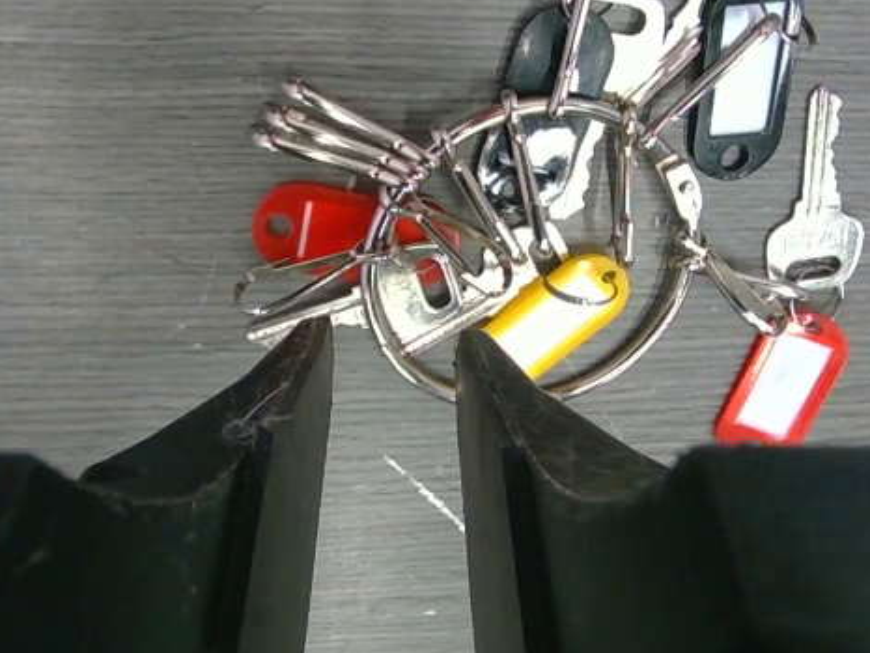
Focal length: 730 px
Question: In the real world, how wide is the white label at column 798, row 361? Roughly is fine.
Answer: 15 millimetres

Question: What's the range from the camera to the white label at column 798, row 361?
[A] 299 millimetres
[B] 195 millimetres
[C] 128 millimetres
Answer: B

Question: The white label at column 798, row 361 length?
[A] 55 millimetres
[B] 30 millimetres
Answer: B

